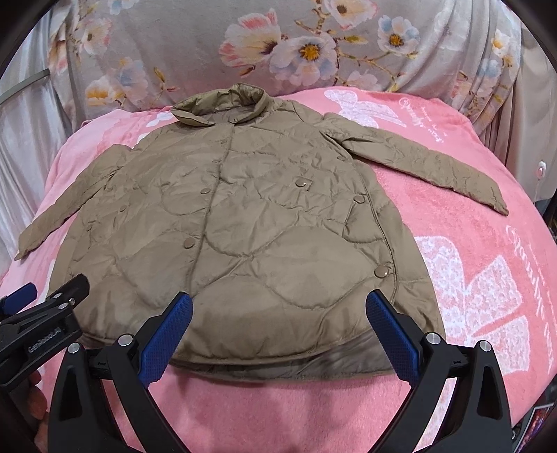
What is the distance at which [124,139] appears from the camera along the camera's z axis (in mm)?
481

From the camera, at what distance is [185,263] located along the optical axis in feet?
0.617

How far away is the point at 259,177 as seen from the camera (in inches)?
10.86

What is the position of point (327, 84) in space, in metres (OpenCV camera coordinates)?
(0.165, -0.512, 0.603)

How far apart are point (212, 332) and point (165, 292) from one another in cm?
5.8

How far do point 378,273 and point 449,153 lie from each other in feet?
1.499

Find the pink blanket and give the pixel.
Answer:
[470,278]

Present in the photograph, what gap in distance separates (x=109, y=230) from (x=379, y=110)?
722 millimetres

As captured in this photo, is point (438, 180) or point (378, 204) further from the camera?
point (438, 180)

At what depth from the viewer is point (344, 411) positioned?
12.5 cm

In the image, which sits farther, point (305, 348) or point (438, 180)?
point (438, 180)

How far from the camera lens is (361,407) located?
125mm

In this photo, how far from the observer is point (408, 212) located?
0.858 feet

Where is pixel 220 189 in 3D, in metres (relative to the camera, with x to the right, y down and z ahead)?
(-0.076, -0.057, 0.267)

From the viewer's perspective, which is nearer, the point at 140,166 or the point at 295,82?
the point at 140,166

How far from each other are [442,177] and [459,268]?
0.638ft

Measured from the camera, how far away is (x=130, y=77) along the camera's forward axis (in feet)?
1.463

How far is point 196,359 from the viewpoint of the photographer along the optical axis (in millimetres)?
132
